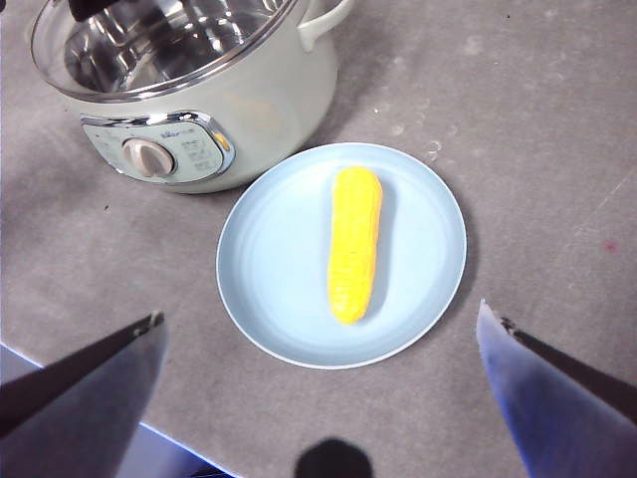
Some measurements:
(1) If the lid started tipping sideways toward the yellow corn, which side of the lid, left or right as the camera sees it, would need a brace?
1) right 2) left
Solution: 1
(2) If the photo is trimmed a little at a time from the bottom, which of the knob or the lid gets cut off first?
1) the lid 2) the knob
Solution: 2
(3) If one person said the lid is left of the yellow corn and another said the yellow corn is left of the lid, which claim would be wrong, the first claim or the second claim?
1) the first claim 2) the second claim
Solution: 2
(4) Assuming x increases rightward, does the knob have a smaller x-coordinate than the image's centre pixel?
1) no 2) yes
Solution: 2
